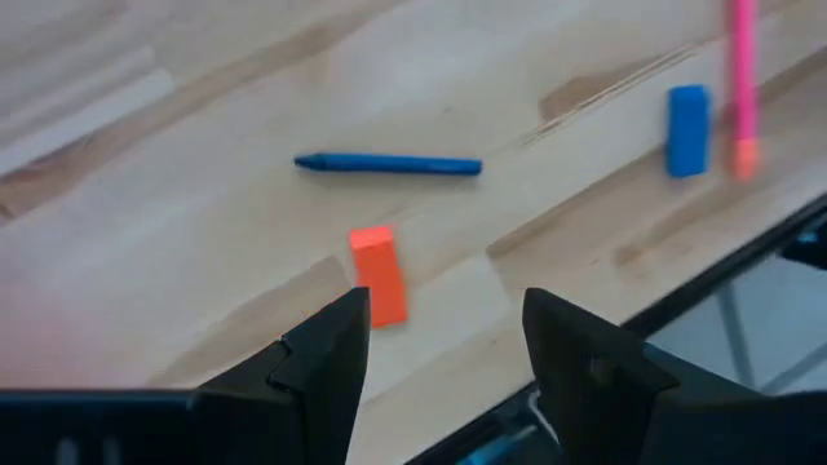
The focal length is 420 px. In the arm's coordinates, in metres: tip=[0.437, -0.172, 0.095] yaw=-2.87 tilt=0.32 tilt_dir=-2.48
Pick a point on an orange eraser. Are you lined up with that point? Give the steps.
Orange eraser: at (371, 240)
Where the gripper would land: (376, 229)
Gap right in the image ≈ -0.004 m
Gap up in the image ≈ -0.005 m
Image right, in the arm's axes = (cos(yaw), sin(yaw)) = (cos(-2.87), sin(-2.87)) = (-0.963, -0.268)
Image up, in the arm's axes = (-sin(yaw), cos(yaw)) = (0.268, -0.963)
Move = gap right · image right + gap up · image up = -0.004 · (-0.963, -0.268) + (-0.005) · (0.268, -0.963) = (0.003, 0.006) m
New position = tip + move = (0.437, -0.172) + (0.003, 0.006) = (0.440, -0.166) m
Distance to move = √(0.003² + 0.006²) = 0.007 m
Lined up (within 0.02 m)? 0.007 < 0.02, so yes
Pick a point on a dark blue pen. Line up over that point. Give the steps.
Dark blue pen: at (319, 162)
Where the gripper would land: (376, 229)
Gap right in the image ≈ -0.026 m
Gap up in the image ≈ 0.034 m
Image right, in the arm's axes = (cos(yaw), sin(yaw)) = (cos(-2.87), sin(-2.87)) = (-0.963, -0.268)
Image up, in the arm's axes = (-sin(yaw), cos(yaw)) = (0.268, -0.963)
Move = gap right · image right + gap up · image up = -0.026 · (-0.963, -0.268) + 0.034 · (0.268, -0.963) = (0.034, -0.026) m
New position = tip + move = (0.437, -0.172) + (0.034, -0.026) = (0.471, -0.198) m
Distance to move = √(0.034² + (-0.026)²) = 0.043 m
Lined up to begin with (within 0.02 m)? 0.043 ≥ 0.02, so no
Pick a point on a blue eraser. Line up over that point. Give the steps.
Blue eraser: at (688, 137)
Where the gripper would land: (376, 229)
Gap right in the image ≈ 0.182 m
Gap up in the image ≈ 0.044 m
Image right, in the arm's axes = (cos(yaw), sin(yaw)) = (cos(-2.87), sin(-2.87)) = (-0.963, -0.268)
Image up, in the arm's axes = (-sin(yaw), cos(yaw)) = (0.268, -0.963)
Move = gap right · image right + gap up · image up = 0.182 · (-0.963, -0.268) + 0.044 · (0.268, -0.963) = (-0.163, -0.091) m
New position = tip + move = (0.437, -0.172) + (-0.163, -0.091) = (0.274, -0.263) m
Distance to move = √((-0.163)² + (-0.091)²) = 0.187 m
Lined up to begin with (within 0.02 m)? 0.187 ≥ 0.02, so no
